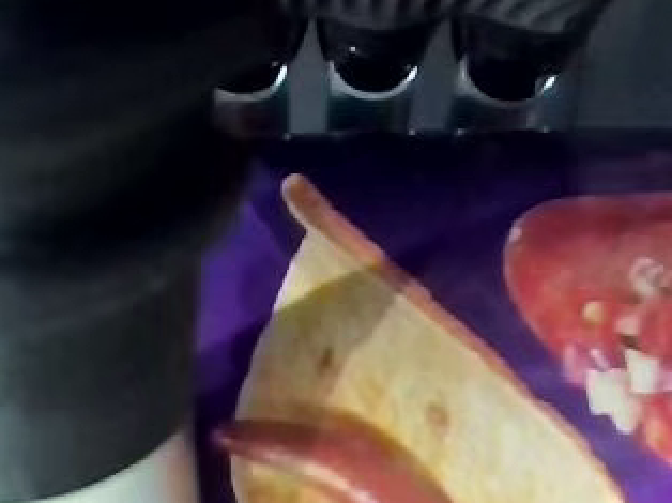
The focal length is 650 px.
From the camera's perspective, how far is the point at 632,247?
0.275ft

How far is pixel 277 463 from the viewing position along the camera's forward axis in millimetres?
81

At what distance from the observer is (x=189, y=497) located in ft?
0.232

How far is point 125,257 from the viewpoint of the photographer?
0.051m

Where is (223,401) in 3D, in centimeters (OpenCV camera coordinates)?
(-1.4, 1.9, 8.2)

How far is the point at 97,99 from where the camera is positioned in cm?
4.6

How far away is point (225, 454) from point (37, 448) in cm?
2.9

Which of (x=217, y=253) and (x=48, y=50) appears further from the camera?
(x=217, y=253)

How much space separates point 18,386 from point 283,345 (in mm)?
37

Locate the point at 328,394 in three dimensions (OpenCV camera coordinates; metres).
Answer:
(-0.001, 0.018, 0.082)

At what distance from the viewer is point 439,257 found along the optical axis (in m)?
0.084

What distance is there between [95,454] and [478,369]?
0.156 ft

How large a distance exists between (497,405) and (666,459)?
0.020m

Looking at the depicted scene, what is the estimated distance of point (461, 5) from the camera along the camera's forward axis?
0.078 meters

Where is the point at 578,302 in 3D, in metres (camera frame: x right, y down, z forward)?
(0.029, 0.006, 0.082)

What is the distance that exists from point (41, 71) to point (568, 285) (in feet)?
0.211

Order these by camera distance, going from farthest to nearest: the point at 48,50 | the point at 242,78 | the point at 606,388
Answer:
1. the point at 242,78
2. the point at 606,388
3. the point at 48,50

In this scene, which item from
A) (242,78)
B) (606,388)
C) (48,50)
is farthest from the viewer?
(242,78)

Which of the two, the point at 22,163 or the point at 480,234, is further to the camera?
the point at 480,234

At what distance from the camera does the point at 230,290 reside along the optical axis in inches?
3.25

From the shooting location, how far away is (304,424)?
81 mm

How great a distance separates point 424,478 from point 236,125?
3.09 inches

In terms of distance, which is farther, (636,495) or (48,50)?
(636,495)
